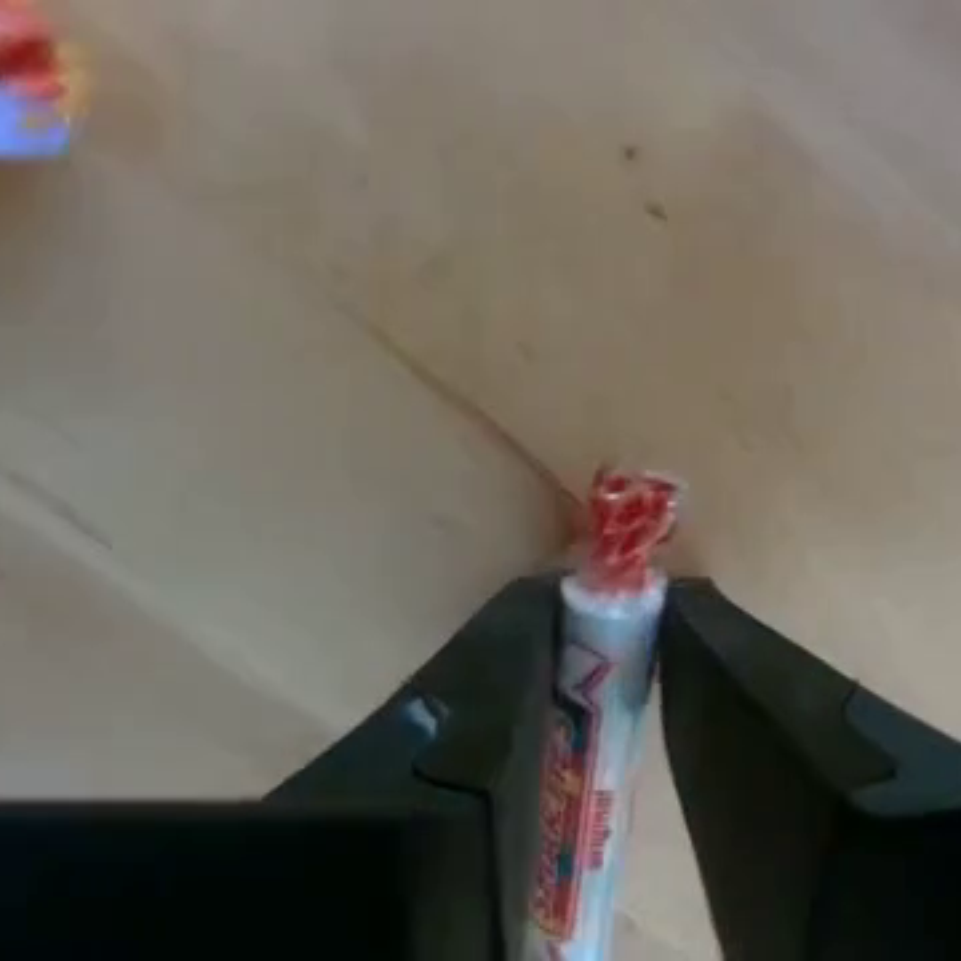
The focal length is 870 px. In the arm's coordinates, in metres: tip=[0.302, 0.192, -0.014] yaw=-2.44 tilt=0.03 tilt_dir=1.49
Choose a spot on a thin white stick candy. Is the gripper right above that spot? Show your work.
Thin white stick candy: pixel (583, 719)
Going straight down, the gripper lands at: (615, 625)
Error right in the picture ≈ -0.005 m
Error up in the picture ≈ 0.000 m
Picture right, in the arm's axes = (cos(yaw), sin(yaw)) = (cos(-2.44), sin(-2.44)) = (-0.764, -0.645)
Picture up, in the arm's axes = (-sin(yaw), cos(yaw)) = (0.645, -0.764)
Move = error right × picture right + error up × picture up = -0.005 × (-0.764, -0.645) + 0.000 × (0.645, -0.764) = (0.004, 0.003) m
Target = tip + move = (0.302, 0.192) + (0.004, 0.003) = (0.306, 0.195) m
Distance to move = √(0.004² + 0.003²) = 0.005 m
Lined up (within 0.02 m)? 0.005 < 0.02, so yes
